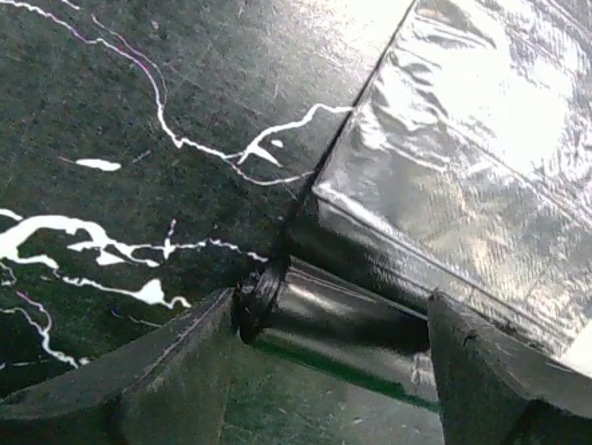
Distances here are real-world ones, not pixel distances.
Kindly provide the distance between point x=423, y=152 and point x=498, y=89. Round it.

around 3 cm

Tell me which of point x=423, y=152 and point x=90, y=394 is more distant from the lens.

point x=423, y=152

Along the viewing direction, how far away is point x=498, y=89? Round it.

around 14 cm

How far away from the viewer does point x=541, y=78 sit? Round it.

around 15 cm

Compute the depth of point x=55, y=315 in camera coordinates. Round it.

around 15 cm

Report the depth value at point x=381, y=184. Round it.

around 15 cm

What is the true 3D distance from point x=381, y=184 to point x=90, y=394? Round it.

around 10 cm

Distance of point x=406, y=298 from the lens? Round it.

around 17 cm

